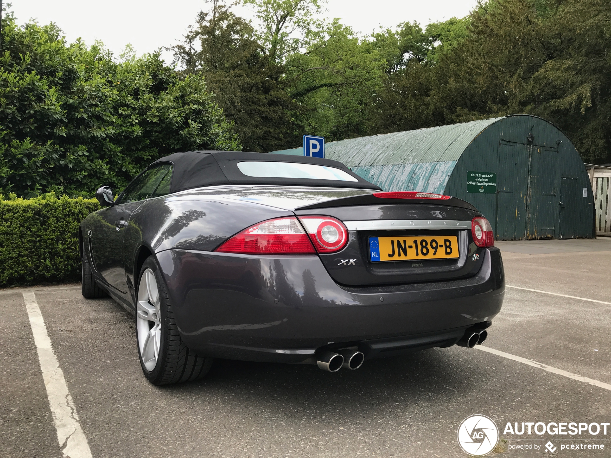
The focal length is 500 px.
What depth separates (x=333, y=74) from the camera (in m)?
36.8

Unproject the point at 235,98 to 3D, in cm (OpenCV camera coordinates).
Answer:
(-427, -793, 3027)

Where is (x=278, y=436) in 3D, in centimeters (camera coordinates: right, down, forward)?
(-12, 94, 226)

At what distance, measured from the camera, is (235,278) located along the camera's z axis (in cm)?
234

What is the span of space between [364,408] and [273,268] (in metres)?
0.93

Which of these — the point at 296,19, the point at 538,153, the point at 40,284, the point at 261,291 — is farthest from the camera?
the point at 296,19

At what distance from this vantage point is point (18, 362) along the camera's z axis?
3.23m

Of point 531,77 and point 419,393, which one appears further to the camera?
point 531,77

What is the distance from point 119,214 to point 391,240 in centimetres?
239

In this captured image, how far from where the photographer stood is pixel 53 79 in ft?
28.8

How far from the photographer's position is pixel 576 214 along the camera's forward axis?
18453 mm

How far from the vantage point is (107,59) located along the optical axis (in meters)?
10.8

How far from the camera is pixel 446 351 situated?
362 cm

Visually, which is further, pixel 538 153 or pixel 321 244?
pixel 538 153

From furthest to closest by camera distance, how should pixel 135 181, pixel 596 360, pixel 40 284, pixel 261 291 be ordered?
pixel 40 284 → pixel 135 181 → pixel 596 360 → pixel 261 291

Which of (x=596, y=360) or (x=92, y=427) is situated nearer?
(x=92, y=427)

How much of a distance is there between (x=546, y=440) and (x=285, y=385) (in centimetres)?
135

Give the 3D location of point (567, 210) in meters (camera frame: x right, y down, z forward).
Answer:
(9.52, -0.68, 18.16)

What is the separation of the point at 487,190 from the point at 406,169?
2.67 meters

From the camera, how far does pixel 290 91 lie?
1459 inches

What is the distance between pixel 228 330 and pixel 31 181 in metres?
7.36

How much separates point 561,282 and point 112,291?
20.9 ft

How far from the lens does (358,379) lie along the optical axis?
9.82ft
